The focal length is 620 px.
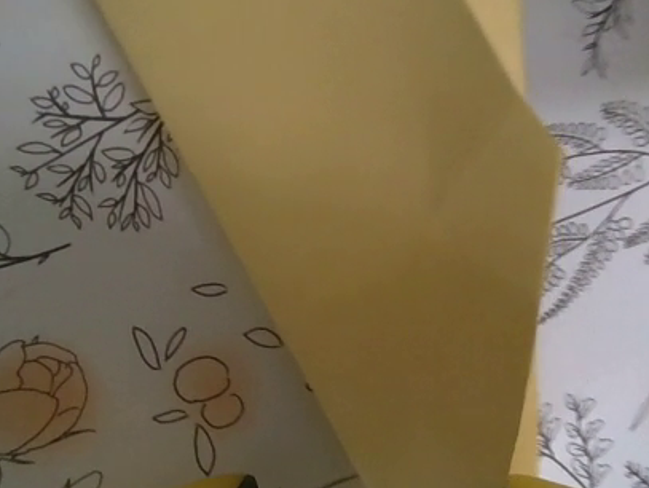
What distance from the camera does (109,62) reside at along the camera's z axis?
0.095 metres

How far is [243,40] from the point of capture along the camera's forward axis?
0.097m

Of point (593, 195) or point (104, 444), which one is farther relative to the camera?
point (593, 195)

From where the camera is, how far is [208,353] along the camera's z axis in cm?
10.2

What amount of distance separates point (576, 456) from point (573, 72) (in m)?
0.077

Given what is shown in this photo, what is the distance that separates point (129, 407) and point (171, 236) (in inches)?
1.10

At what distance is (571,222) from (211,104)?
0.071m

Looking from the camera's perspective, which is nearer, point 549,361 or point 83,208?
point 83,208

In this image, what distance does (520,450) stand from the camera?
11.9cm

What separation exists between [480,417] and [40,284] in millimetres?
77

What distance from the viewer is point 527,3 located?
112 millimetres

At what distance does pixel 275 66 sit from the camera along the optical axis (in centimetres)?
9.9

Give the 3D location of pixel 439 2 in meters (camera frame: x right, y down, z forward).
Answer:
(0.019, -0.040, 0.105)

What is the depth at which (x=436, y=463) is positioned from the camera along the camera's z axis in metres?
0.105

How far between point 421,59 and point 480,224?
30 millimetres

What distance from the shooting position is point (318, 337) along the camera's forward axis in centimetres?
10.6

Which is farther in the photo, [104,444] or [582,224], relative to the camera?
[582,224]

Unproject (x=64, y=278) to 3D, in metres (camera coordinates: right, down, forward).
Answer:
(-0.039, 0.005, 0.095)

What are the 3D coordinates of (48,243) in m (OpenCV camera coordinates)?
(-0.041, 0.000, 0.094)

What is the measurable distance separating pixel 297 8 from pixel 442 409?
0.232 feet

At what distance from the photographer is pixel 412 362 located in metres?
0.107
